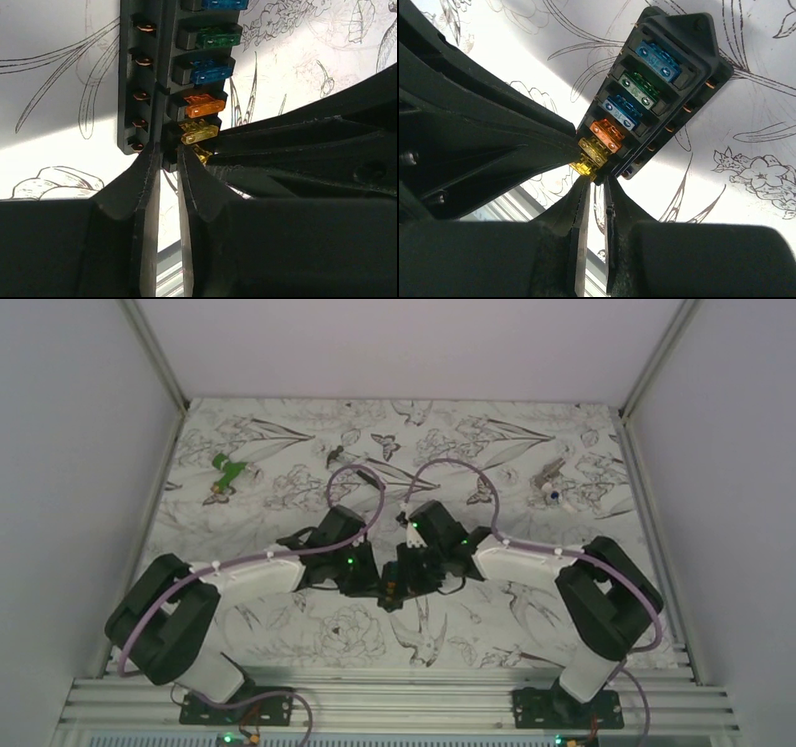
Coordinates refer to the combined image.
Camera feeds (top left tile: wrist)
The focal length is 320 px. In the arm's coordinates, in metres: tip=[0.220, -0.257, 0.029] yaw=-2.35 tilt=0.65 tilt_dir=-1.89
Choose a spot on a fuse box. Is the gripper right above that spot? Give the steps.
Fuse box: pixel (177, 38)
Going straight down, the gripper lands at: (147, 136)
Error right in the picture ~ 0.009 m
Error up in the picture ~ 0.054 m
Picture right, in the arm's axes = (cos(yaw), sin(yaw)) = (cos(-2.35), sin(-2.35)) = (-0.703, -0.711)
Picture up, in the arm's axes = (-sin(yaw), cos(yaw)) = (0.711, -0.703)
Move = error right * picture right + error up * picture up = 0.009 * (-0.703, -0.711) + 0.054 * (0.711, -0.703) = (0.032, -0.044) m
New position = tip + move = (0.220, -0.257) + (0.032, -0.044) = (0.252, -0.301) m
Distance to move = sqrt(0.032**2 + (-0.044)**2) = 0.054 m
Lined up (within 0.02 m)? 0.054 >= 0.02, so no
